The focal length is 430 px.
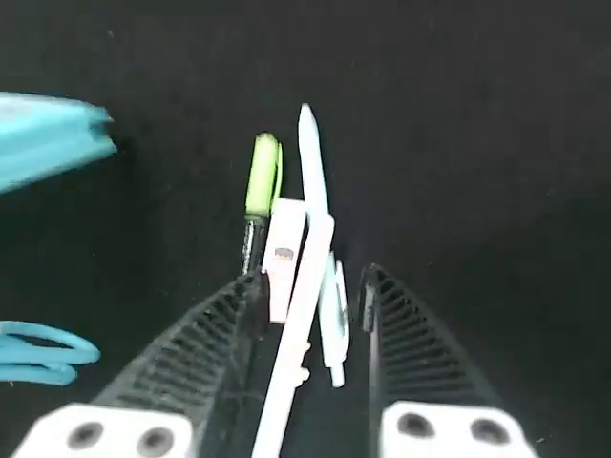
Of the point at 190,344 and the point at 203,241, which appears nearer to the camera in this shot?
the point at 190,344

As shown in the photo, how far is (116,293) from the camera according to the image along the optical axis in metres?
0.22

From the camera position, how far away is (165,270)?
0.23 metres

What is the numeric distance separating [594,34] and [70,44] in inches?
11.97

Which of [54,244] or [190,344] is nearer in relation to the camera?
[190,344]

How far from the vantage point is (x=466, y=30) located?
252 mm

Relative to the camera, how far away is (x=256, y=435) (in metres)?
0.21

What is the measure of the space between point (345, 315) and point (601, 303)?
0.444 ft

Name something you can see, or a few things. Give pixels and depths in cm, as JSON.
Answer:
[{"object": "white pen", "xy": [301, 316], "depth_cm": 21.3}, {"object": "green marker", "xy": [263, 176], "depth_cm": 22.6}]

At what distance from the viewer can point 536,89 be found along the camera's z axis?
0.810 feet

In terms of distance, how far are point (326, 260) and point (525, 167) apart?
0.12 metres

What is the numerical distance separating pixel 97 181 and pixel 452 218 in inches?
7.56

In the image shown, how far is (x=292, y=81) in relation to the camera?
246mm

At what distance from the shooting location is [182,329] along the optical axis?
0.341 feet

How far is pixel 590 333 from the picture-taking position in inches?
8.84

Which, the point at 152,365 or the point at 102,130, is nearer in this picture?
the point at 152,365

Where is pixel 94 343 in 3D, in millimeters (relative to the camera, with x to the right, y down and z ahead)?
(-103, 60, 219)

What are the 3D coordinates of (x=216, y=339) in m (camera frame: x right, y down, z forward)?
(-0.020, 0.027, 0.102)
